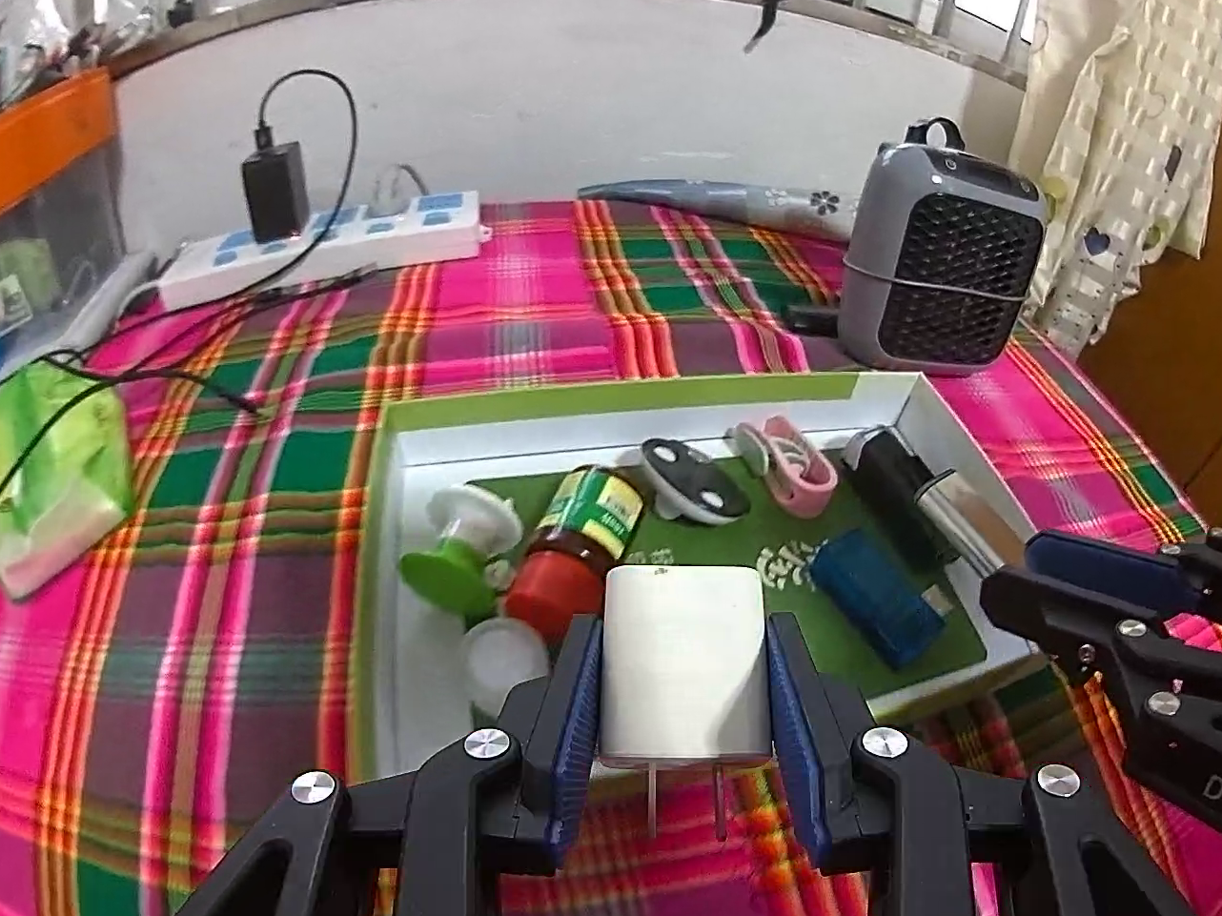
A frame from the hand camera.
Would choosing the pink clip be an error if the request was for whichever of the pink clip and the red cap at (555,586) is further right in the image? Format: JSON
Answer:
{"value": "no"}
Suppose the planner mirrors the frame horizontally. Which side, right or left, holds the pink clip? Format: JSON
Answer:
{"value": "left"}
